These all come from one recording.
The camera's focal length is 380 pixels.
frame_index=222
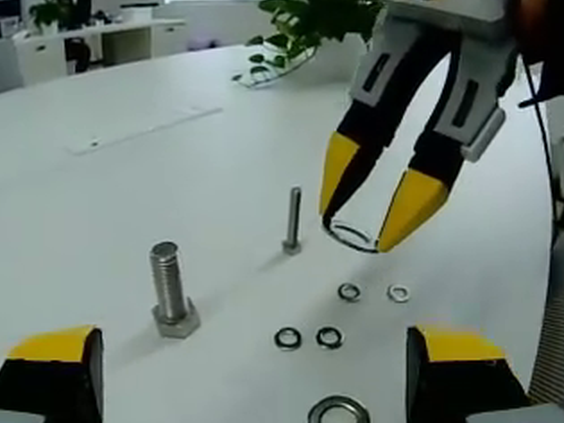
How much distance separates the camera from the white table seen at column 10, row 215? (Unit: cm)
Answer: Approximately 34.2 centimeters.
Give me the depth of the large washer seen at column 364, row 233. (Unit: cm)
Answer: Approximately 36.8 centimeters.
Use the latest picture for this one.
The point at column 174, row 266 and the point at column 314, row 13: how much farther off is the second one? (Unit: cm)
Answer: Approximately 63.6 centimeters.
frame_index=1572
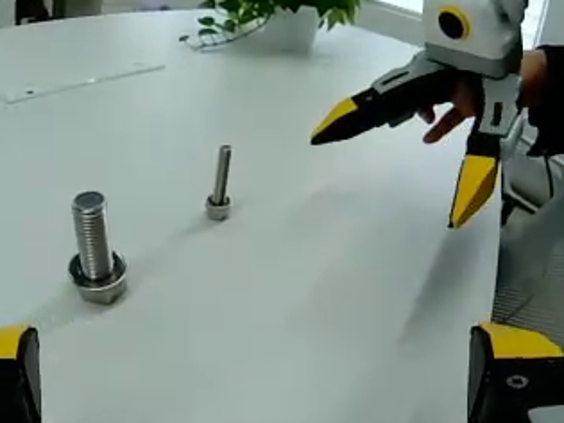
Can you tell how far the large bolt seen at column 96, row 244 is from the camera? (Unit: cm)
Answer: Approximately 18.8 centimeters.
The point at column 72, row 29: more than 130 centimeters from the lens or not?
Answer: No.
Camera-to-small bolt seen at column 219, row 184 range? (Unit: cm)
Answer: Approximately 28.7 centimeters.
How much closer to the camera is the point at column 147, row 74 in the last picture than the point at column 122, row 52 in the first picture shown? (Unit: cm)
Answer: 252.0 centimeters.
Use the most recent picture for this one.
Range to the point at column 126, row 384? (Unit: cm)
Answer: Approximately 17.1 centimeters.
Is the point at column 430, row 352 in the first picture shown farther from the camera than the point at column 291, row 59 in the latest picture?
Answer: No.
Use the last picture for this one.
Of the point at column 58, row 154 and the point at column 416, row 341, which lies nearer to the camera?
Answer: The point at column 416, row 341.
